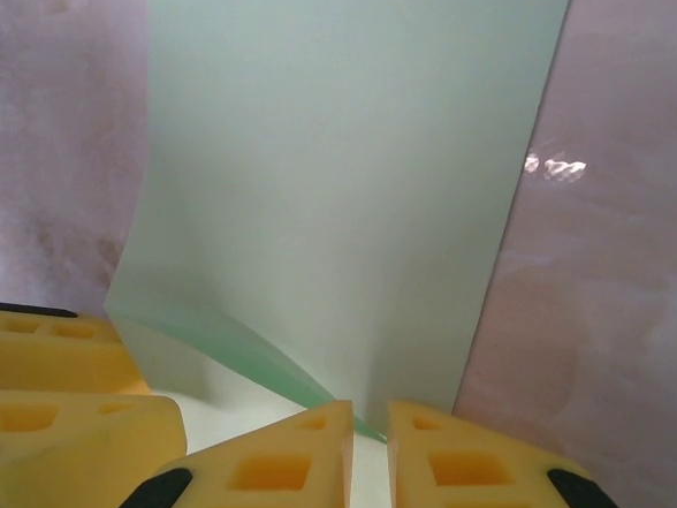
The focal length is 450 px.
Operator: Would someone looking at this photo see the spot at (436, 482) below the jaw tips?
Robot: yes
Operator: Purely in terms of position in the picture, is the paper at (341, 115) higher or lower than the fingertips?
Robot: higher
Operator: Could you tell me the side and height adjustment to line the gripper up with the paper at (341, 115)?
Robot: 0.2 inches left and 2.3 inches up
